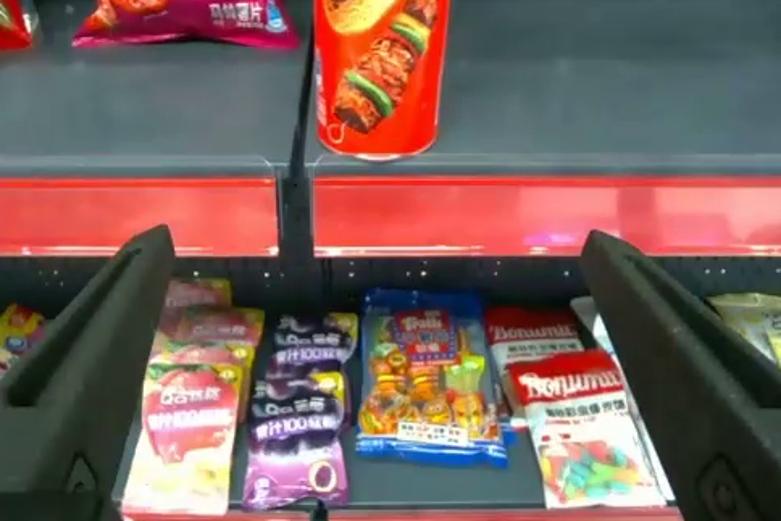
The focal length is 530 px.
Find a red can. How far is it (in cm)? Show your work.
Location: (381, 60)
Endpoints: (318, 65), (442, 65)
Apparent size = 442 - 318 = 124 px
Real size ≈ 5.8 cm
Distance = focal length × real size / apparent size = 530 × 5.8 / 124 = 24.8 cm
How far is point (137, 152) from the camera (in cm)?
26.9
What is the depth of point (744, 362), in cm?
8.5
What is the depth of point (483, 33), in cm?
39.4
